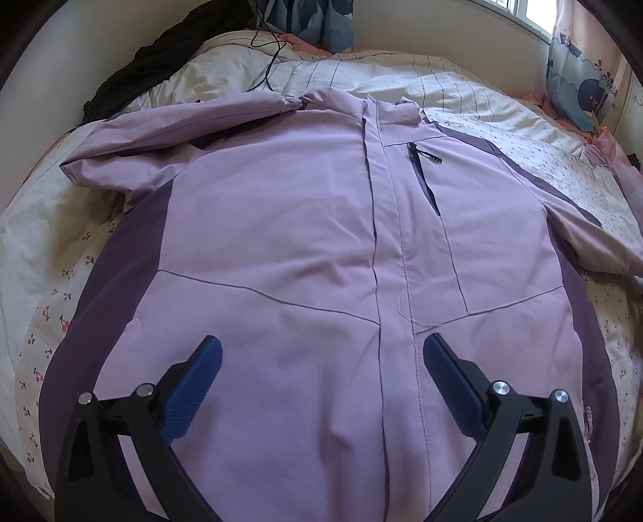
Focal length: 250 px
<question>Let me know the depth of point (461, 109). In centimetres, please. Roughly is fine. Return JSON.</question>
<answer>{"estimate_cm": 47}</answer>
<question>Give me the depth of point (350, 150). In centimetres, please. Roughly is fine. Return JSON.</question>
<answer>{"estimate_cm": 28}</answer>
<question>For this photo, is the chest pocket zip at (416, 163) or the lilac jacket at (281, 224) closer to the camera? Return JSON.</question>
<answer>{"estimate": "lilac jacket"}</answer>
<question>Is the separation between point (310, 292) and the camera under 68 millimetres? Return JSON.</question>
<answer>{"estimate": false}</answer>
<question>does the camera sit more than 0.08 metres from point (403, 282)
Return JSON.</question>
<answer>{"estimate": true}</answer>
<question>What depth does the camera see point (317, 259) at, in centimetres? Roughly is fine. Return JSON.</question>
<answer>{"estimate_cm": 18}</answer>
